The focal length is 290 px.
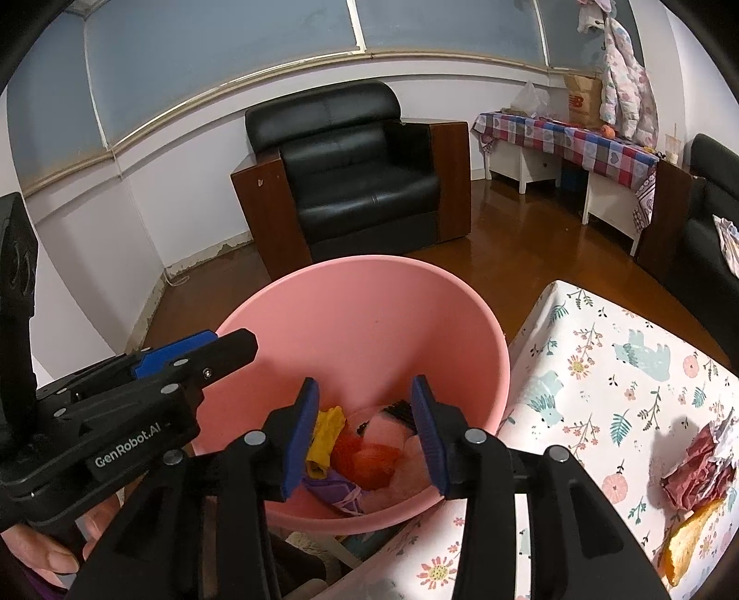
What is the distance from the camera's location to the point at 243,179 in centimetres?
79.0

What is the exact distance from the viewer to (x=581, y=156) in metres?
0.96

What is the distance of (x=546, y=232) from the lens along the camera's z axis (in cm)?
118.9

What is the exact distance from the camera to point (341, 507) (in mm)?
255

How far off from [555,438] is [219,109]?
5.665ft

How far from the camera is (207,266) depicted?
1.54 metres

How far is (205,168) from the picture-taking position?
126.2cm

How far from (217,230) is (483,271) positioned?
1.50m

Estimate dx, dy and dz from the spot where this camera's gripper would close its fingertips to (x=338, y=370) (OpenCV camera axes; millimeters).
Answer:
(-34, 30, 192)

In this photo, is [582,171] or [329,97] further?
[582,171]

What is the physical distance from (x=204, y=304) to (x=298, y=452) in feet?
4.53

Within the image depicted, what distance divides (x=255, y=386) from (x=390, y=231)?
937mm

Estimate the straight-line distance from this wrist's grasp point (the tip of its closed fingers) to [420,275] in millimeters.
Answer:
127

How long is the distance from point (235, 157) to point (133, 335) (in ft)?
3.58

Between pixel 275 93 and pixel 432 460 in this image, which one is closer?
pixel 432 460

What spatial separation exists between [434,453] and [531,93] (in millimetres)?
1999

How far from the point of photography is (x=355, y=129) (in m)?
1.21

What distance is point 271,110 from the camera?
1101 mm

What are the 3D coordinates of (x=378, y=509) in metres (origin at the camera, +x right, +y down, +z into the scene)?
(0.011, 0.195, 0.232)

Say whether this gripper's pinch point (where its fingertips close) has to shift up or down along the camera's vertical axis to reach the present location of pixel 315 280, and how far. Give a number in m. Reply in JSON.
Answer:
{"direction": "up", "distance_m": 0.067}

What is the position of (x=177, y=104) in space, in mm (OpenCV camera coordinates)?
(-1038, -1141, 967)

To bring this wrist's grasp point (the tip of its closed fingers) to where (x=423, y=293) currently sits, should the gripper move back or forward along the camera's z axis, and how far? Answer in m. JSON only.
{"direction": "forward", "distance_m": 0.106}

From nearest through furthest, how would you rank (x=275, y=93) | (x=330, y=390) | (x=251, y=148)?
(x=330, y=390)
(x=275, y=93)
(x=251, y=148)

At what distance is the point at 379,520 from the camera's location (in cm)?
10.0

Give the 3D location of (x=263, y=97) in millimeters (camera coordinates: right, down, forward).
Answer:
(-545, -1130, 1102)

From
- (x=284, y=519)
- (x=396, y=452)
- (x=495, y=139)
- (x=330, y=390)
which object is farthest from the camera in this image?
(x=495, y=139)
